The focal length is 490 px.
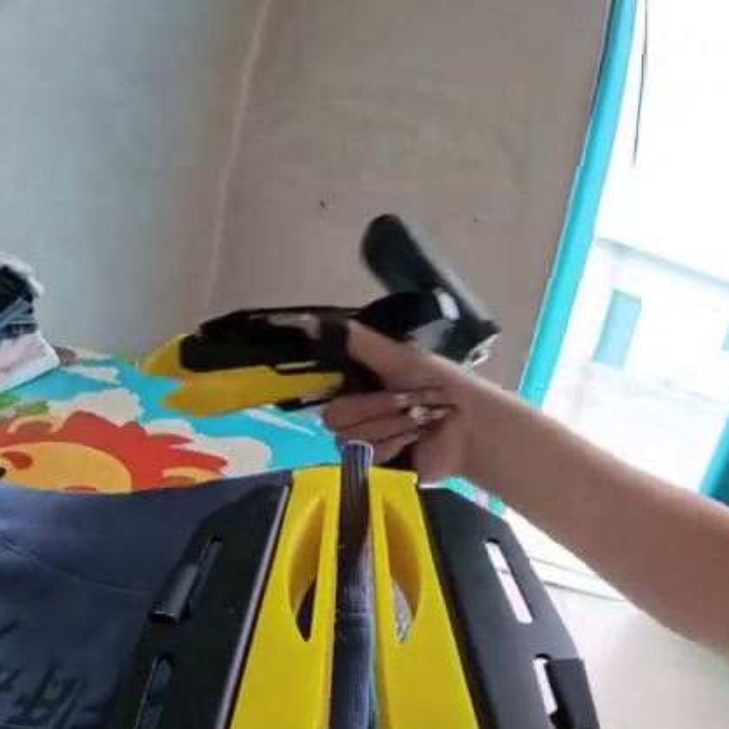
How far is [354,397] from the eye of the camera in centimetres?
27.6

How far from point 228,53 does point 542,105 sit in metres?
0.898

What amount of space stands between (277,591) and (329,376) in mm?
195

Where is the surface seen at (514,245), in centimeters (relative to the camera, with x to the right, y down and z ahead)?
(42.0, -34.6, 135.4)

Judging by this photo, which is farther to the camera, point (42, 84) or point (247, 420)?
point (42, 84)

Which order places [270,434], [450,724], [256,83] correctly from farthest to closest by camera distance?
[256,83] > [270,434] > [450,724]

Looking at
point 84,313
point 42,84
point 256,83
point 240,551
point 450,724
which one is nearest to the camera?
point 450,724

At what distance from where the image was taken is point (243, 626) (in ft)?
0.236

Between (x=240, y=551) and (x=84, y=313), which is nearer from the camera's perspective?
(x=240, y=551)

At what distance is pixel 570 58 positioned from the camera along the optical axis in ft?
3.922

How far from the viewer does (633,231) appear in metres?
1.530

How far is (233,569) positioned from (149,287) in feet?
4.617

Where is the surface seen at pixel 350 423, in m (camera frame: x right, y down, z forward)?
(-0.008, 0.033, 0.275)

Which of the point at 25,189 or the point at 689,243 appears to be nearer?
the point at 25,189

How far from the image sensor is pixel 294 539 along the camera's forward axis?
93mm

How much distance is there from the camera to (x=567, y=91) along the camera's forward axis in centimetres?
122.5

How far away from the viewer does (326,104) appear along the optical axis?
1.367 m

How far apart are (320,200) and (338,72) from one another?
0.388 meters

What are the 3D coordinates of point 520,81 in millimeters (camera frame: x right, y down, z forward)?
(422, -805, 1242)

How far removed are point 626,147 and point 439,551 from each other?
5.690ft

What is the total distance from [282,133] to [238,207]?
0.861 ft

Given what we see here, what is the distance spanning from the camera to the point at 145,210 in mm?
1236

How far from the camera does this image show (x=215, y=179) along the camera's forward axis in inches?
57.28
